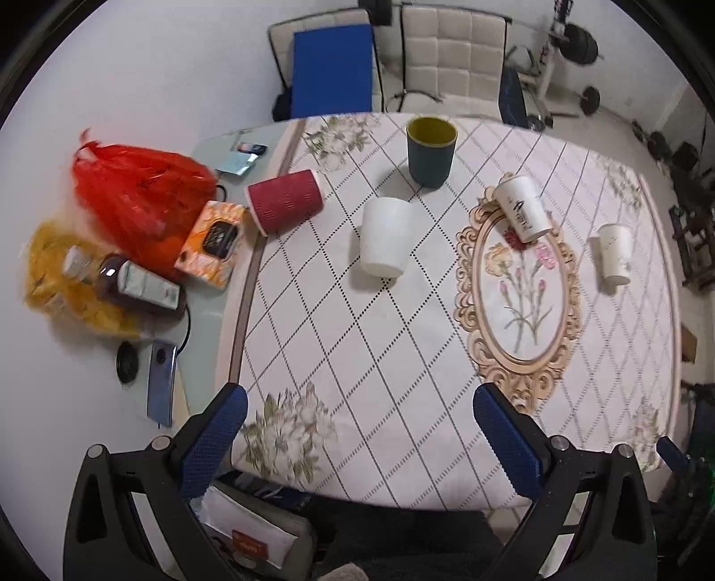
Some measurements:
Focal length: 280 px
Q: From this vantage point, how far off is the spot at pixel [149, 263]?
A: Approx. 0.371m.
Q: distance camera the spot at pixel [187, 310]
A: Approx. 0.424m.
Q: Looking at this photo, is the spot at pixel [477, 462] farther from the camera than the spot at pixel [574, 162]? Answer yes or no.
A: No.
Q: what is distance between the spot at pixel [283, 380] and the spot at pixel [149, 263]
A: Approx. 0.315m.
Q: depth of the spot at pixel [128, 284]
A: Approx. 0.291m.
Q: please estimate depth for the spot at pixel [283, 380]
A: Approx. 0.367m.
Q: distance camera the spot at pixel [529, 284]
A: Approx. 0.346m.
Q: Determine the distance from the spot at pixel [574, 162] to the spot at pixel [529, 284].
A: Approx. 0.335m.
